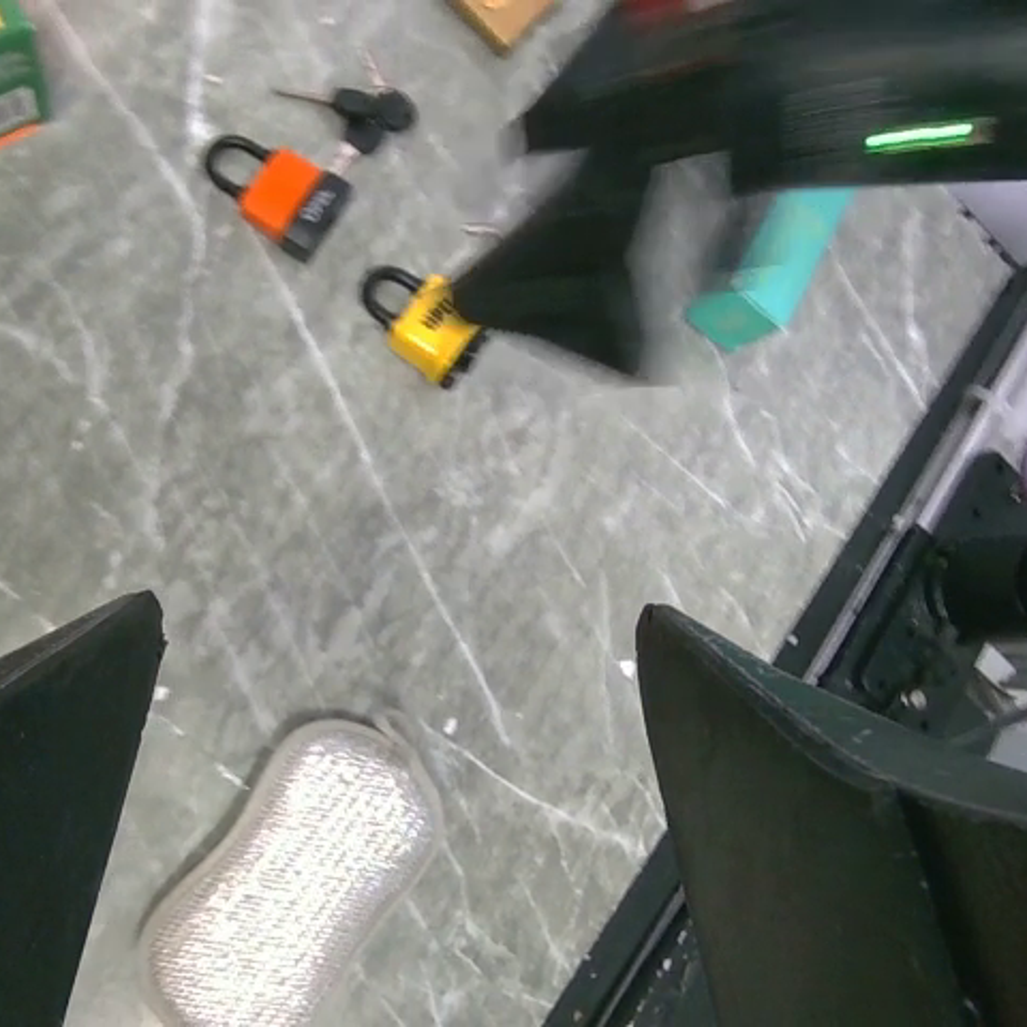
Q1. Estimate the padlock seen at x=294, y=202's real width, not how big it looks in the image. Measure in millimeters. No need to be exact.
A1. 41

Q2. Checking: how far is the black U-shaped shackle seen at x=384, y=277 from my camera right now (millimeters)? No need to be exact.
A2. 446

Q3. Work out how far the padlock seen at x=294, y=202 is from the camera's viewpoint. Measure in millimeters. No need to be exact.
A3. 415

